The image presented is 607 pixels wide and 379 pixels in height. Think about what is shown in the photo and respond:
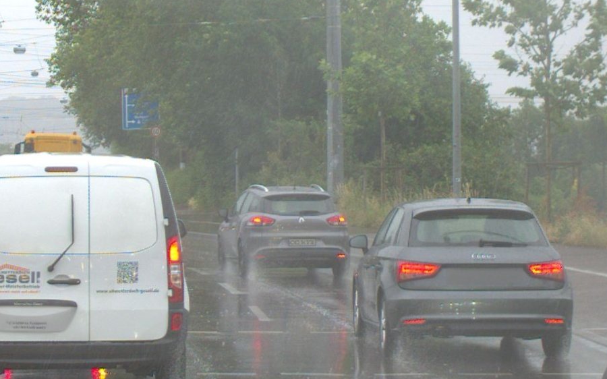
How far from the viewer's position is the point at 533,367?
19.8 metres

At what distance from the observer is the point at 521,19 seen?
4905 centimetres

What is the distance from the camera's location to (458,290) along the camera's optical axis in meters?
19.8

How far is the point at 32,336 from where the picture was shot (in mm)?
15939

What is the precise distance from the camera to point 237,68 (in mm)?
76840

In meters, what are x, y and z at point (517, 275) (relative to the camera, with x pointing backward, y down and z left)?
(-19.90, 0.73, -1.83)

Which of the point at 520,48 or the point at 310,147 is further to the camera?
the point at 310,147

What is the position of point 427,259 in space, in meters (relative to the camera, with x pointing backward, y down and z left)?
(-20.04, 0.61, -1.07)

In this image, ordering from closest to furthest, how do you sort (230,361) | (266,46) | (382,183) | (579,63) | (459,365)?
(230,361)
(459,365)
(579,63)
(382,183)
(266,46)

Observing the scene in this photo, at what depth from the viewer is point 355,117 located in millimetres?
65230

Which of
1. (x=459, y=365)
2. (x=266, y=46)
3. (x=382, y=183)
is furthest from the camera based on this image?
(x=266, y=46)

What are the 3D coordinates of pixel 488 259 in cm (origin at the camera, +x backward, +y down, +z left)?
(-1987, 60, -158)

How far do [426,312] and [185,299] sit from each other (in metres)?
4.28

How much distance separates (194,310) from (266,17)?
194 feet

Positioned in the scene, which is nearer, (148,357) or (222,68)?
(148,357)

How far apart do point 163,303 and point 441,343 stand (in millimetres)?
4554

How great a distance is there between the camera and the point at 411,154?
68738mm

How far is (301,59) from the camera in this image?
74869mm

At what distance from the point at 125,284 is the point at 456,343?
4633mm

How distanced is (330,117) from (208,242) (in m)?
60.6

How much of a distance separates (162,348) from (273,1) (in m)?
61.0

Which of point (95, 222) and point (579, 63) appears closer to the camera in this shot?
point (95, 222)

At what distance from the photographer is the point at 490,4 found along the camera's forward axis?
49455mm
